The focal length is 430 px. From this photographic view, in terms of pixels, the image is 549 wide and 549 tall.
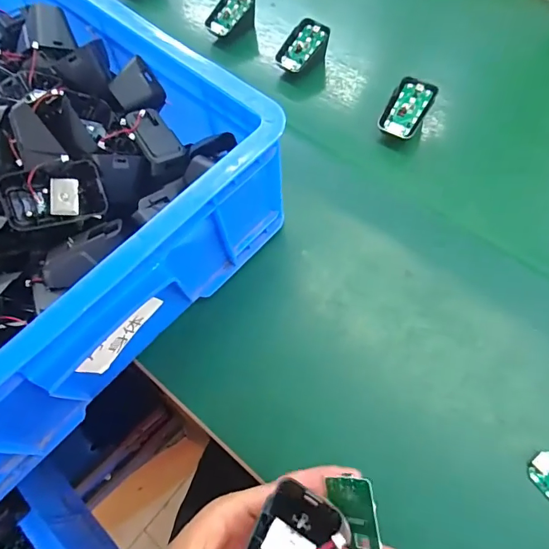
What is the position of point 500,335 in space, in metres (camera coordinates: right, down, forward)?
(0.200, 0.053, 0.379)

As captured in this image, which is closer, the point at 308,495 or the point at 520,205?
the point at 308,495

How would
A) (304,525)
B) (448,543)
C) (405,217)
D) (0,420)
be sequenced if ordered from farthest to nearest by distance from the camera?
1. (405,217)
2. (448,543)
3. (0,420)
4. (304,525)

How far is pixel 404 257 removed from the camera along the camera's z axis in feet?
1.375

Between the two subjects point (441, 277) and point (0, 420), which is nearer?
point (0, 420)

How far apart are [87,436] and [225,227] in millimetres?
480

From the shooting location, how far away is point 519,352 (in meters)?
0.375

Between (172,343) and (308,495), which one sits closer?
(308,495)

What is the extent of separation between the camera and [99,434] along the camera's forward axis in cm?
65.2

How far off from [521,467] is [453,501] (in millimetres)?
59

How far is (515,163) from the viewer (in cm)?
80.5

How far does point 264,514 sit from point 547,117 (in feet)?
2.572

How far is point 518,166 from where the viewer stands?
802mm

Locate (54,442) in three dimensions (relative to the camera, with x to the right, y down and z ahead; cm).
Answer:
(-18.6, 14.2, 36.3)

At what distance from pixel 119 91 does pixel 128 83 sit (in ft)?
0.036

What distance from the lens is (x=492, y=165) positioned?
0.840 m

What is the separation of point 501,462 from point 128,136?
16.21 inches

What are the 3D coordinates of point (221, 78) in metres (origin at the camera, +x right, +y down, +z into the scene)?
(-0.042, -0.157, 0.344)

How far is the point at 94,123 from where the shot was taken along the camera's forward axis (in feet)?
1.251

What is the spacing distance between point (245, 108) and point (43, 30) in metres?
0.230

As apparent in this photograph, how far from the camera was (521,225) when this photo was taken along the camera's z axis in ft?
2.728

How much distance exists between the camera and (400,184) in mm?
479

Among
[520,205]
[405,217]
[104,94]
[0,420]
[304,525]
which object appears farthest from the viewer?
[520,205]
